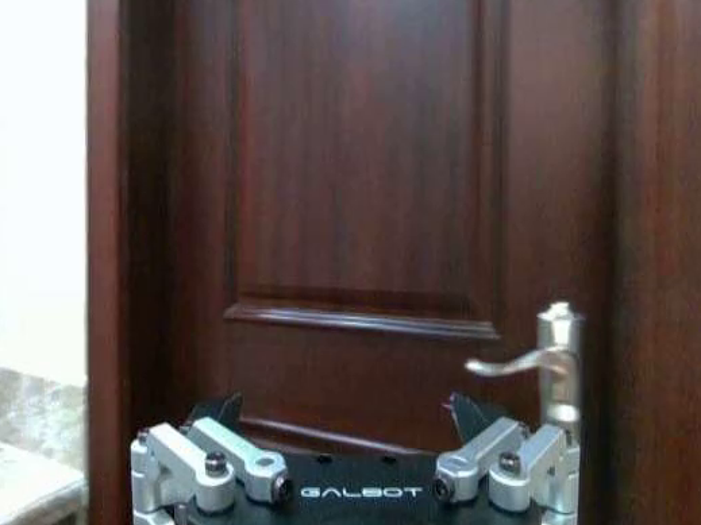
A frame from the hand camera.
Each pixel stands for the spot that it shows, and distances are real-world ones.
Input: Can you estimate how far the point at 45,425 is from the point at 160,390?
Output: 20.5 cm.
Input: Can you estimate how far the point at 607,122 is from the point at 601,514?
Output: 32.4 cm.
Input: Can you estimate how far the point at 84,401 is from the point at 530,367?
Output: 67.8 cm.
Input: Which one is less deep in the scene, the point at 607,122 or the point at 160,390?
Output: The point at 607,122.
